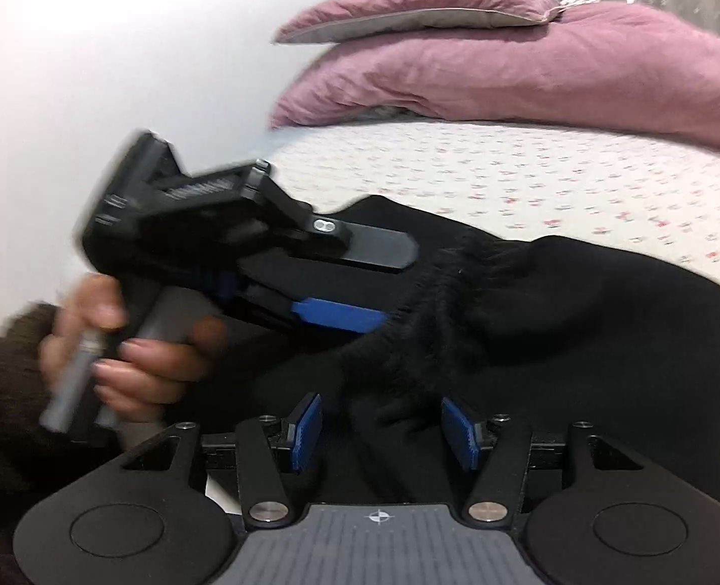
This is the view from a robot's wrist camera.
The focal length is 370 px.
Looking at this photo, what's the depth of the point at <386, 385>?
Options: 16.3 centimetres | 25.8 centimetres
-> 16.3 centimetres
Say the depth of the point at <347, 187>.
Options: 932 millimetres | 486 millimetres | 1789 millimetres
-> 486 millimetres
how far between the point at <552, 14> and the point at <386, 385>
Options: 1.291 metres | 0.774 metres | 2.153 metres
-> 0.774 metres
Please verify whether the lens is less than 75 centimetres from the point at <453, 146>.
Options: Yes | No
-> Yes
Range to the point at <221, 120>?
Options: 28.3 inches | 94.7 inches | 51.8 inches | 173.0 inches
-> 51.8 inches
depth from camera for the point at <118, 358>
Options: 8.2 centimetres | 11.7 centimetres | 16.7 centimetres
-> 16.7 centimetres
